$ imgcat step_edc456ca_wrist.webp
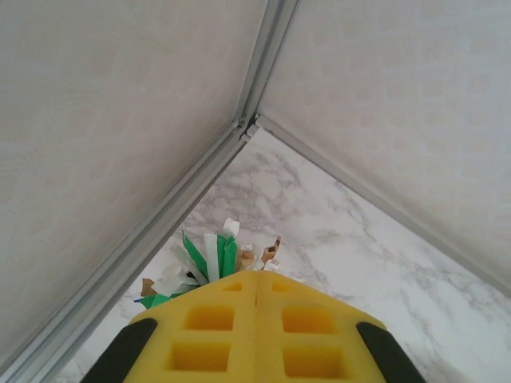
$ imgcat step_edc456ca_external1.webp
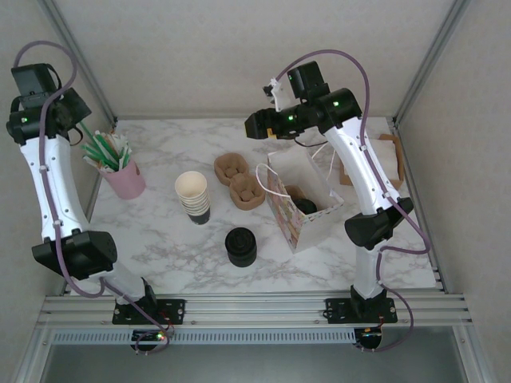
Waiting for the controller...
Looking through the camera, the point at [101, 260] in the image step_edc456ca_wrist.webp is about 0.437 m away.
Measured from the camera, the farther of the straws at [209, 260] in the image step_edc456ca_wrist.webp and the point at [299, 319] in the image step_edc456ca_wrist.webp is the straws at [209, 260] in the image step_edc456ca_wrist.webp.
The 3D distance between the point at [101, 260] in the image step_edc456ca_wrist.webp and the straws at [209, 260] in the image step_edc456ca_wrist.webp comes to 0.244 m.
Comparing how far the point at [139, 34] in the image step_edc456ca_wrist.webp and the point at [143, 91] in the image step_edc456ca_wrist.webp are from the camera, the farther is the point at [143, 91] in the image step_edc456ca_wrist.webp.
